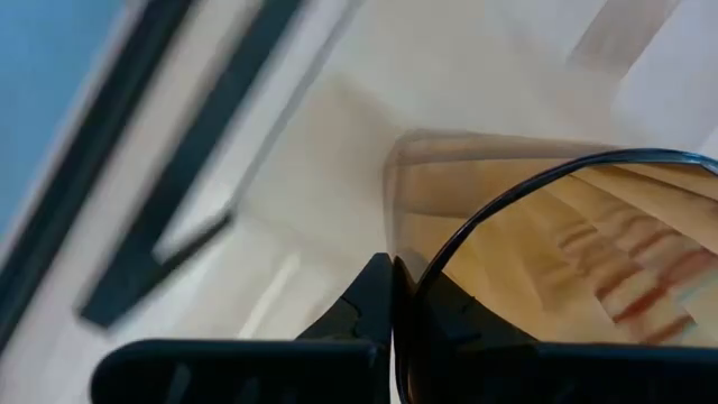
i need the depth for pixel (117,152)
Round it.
0.26 m.
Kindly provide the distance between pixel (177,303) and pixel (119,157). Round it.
0.12 m.
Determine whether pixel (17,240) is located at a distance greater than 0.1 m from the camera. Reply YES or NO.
YES.
